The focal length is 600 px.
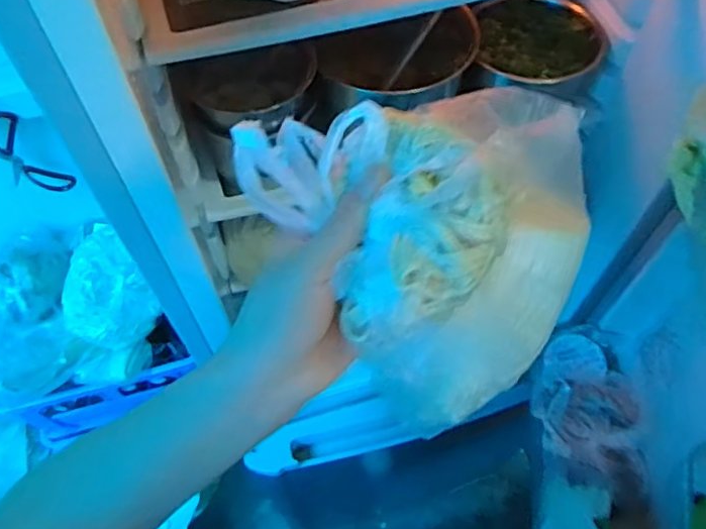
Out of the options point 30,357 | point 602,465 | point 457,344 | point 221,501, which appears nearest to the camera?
point 457,344

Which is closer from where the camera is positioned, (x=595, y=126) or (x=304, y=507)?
(x=595, y=126)

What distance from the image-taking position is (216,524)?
131.6 cm

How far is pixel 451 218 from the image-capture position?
243 mm

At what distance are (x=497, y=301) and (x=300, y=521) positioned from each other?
117.1cm

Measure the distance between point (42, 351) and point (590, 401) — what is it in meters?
0.893

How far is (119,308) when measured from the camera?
1.057m

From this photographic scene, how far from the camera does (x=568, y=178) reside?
1.168 feet

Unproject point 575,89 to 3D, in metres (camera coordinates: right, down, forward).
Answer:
(0.219, -0.172, 0.610)

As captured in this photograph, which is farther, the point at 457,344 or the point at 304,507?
the point at 304,507

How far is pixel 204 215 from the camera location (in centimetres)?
58.4

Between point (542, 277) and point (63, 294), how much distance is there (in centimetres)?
95.6

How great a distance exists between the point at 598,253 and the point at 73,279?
0.855 meters

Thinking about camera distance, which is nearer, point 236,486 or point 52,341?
point 52,341

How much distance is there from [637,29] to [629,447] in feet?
1.369

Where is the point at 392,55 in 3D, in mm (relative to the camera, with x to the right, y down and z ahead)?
(39, -206, 608)

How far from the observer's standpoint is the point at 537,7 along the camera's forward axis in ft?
2.024

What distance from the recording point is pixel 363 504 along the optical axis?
134.2 cm

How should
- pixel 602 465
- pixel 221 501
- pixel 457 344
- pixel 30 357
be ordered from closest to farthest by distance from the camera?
1. pixel 457 344
2. pixel 602 465
3. pixel 30 357
4. pixel 221 501

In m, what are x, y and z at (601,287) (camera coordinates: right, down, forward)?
(0.297, 0.028, 0.730)

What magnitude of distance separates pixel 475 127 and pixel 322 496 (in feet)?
3.892

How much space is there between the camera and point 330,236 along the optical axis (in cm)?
26.5

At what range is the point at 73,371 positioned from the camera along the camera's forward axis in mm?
1039
